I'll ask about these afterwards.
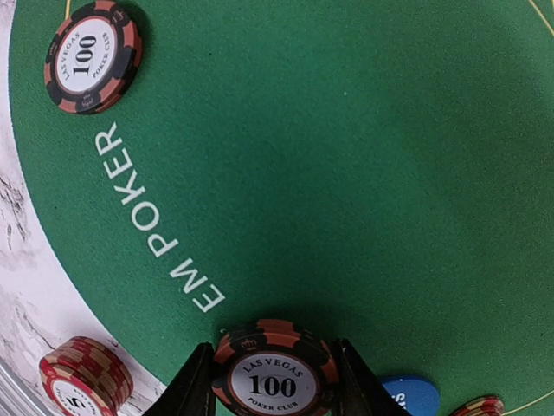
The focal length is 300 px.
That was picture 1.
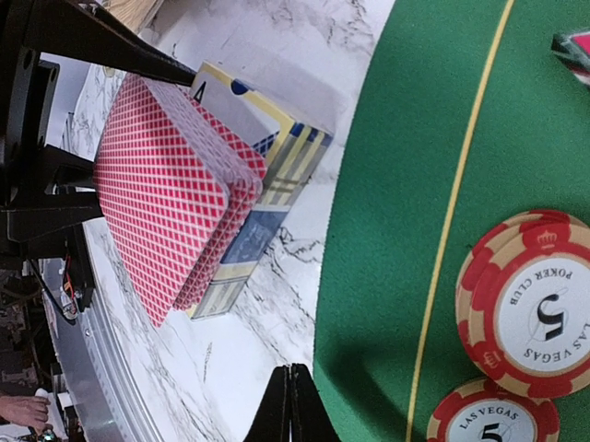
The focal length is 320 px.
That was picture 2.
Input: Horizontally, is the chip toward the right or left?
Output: Right.
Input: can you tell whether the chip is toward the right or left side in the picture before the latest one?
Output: Left.
